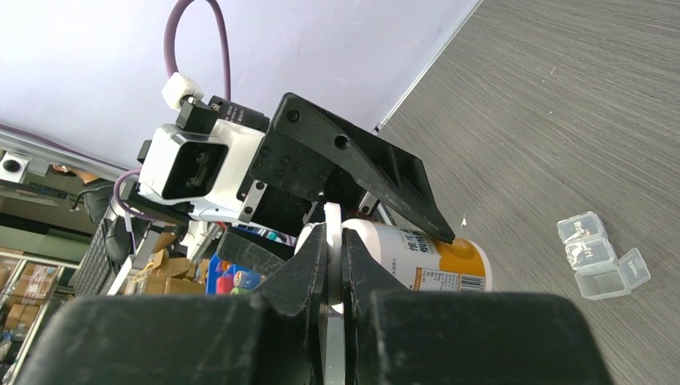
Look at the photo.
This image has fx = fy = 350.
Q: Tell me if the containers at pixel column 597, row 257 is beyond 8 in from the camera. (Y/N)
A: Y
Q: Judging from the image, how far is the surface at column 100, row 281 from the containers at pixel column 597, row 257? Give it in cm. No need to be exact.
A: 87 cm
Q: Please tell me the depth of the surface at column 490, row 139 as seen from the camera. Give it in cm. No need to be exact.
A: 53 cm
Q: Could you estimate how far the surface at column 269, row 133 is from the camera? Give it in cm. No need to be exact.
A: 22 cm
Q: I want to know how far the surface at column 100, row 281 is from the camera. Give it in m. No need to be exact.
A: 0.73 m
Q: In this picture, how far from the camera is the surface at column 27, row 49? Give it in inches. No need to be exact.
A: 22 in
